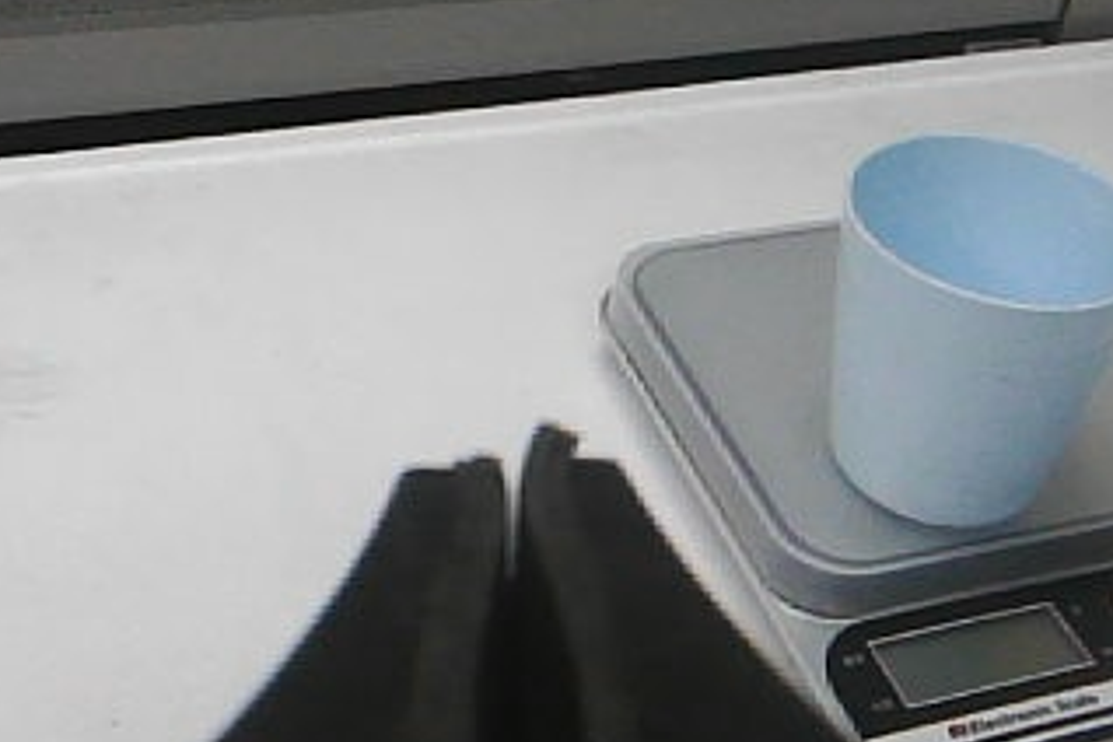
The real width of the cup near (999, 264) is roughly 0.07 meters.
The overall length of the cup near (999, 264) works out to 0.10 meters.
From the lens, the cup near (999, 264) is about 0.46 meters away.
